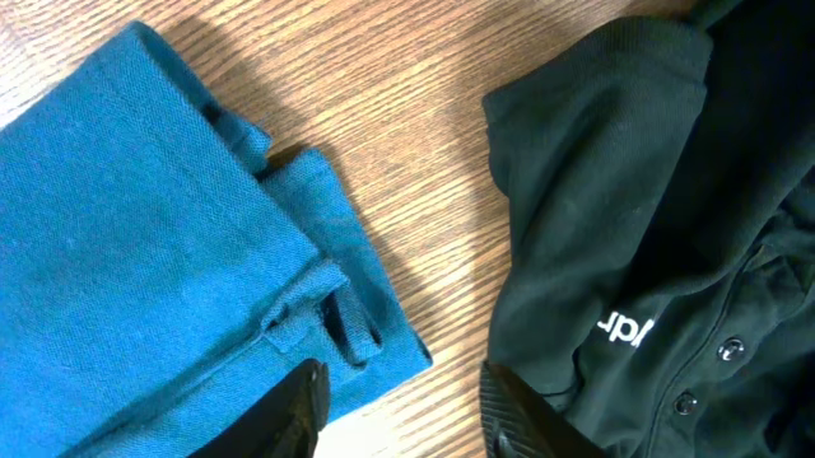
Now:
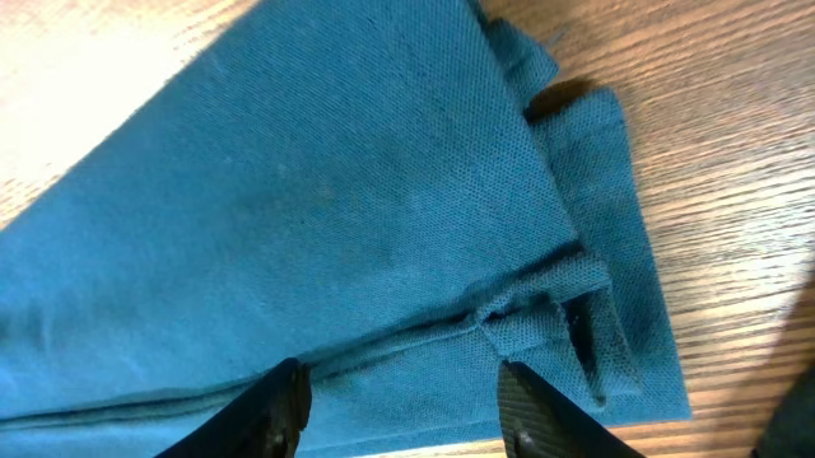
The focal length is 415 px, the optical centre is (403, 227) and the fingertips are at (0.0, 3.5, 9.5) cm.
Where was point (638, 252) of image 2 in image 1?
[366, 255]
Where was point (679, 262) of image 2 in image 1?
[399, 258]
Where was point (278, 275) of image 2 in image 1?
[79, 336]
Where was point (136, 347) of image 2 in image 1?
out of view
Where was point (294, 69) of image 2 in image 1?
[67, 159]
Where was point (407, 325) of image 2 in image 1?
[213, 355]
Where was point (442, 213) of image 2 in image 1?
[212, 251]
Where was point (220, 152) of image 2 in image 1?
[6, 237]
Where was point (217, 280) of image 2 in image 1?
[13, 357]
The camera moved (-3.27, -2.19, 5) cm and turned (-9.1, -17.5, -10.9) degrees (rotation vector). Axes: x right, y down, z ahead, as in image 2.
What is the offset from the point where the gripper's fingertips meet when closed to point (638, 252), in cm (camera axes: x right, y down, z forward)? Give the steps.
In image 1: (366, 255)
Lens distortion: small
Corrected for the turn = (366, 255) rotated by (9.1, 17.5, 10.9) degrees = (495, 193)
Shift in x = 495 - 638 = -143 px
Pixels from centre = 495 - 403 = 92 px
Depth = (focal length × move right - pixels from centre × move ahead) / shift = (415 × (-3.27) - 92 × 5) / (-143) = (-1357.05 - 460) / (-143) = -1817.05 / (-143) = 12.7 cm
Right of the camera = (x - centre x) × depth / focal length = (638 - 403) × 12.7 / 415 = 7.2 cm
Down from the camera = (y - centre y) × depth / focal length = (252 - 227) × 12.7 / 415 = 0.8 cm
From the fingertips = (right, down, depth) - fingertips = (7.2, 0.8, 12.7) - (0.0, 3.5, 9.5) = (7.2, -2.7, 3.2) cm
Between the fingers? no
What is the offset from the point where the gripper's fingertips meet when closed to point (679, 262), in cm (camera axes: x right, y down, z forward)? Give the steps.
In image 1: (399, 258)
Lens distortion: small
Corrected for the turn = (399, 258) rotated by (9.1, 17.5, 10.9) degrees = (529, 203)
Shift in x = 529 - 679 = -150 px
Pixels from centre = 529 - 403 = 126 px
Depth = (focal length × move right - pixels from centre × move ahead) / shift = (415 × (-3.27) - 126 × 5) / (-150) = (-1357.05 - 630) / (-150) = -1987.05 / (-150) = 13.2 cm
Right of the camera = (x - centre x) × depth / focal length = (679 - 403) × 13.2 / 415 = 8.8 cm
Down from the camera = (y - centre y) × depth / focal length = (262 - 227) × 13.2 / 415 = 1.1 cm
From the fingertips = (right, down, depth) - fingertips = (8.8, 1.1, 13.2) - (0.0, 3.5, 9.5) = (8.8, -2.4, 3.7) cm
Between the fingers? no
